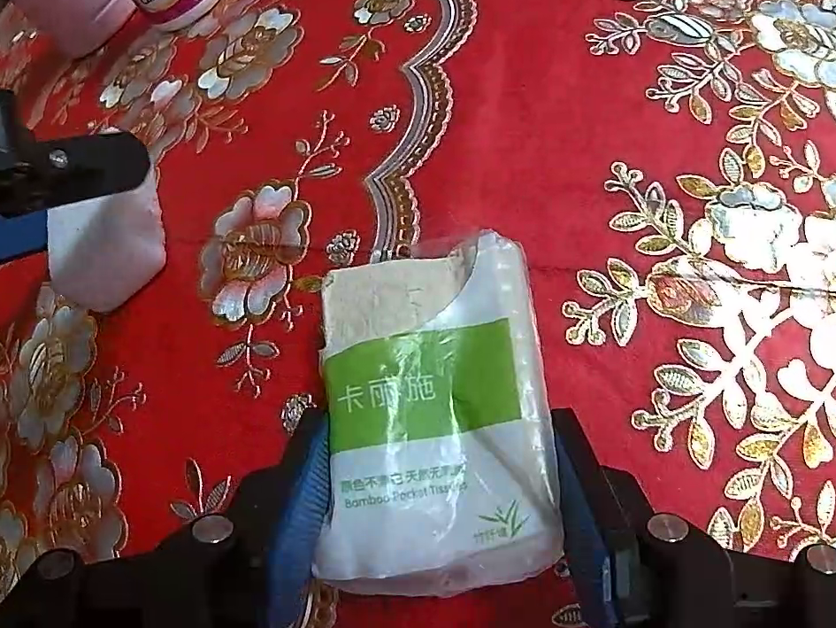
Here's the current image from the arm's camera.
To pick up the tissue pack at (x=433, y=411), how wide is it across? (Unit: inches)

1.8 in or so.

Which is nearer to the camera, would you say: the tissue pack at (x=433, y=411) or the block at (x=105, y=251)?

The tissue pack sits closer.

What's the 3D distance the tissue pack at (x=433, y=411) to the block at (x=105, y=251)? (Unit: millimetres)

Best guess: 122 mm.

